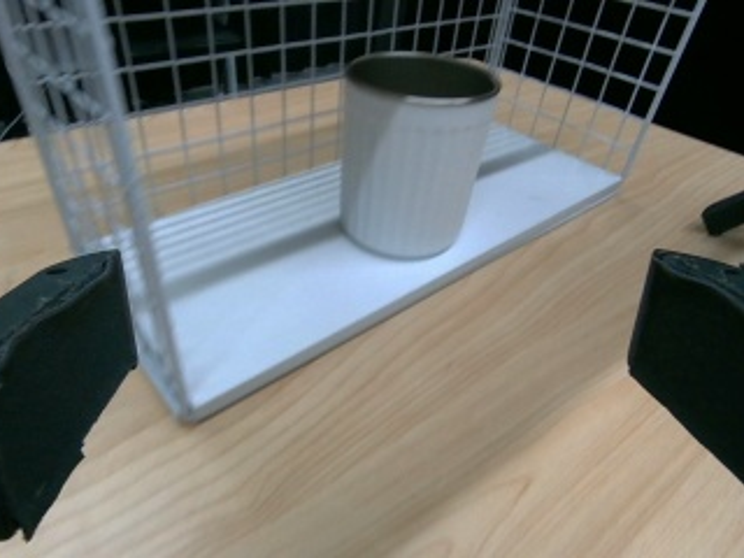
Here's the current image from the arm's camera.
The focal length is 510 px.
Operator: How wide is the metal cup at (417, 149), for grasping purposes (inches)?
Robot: About 3.0 in
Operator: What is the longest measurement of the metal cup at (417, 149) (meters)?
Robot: About 0.133 m
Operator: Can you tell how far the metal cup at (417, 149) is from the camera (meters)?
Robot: About 0.258 m
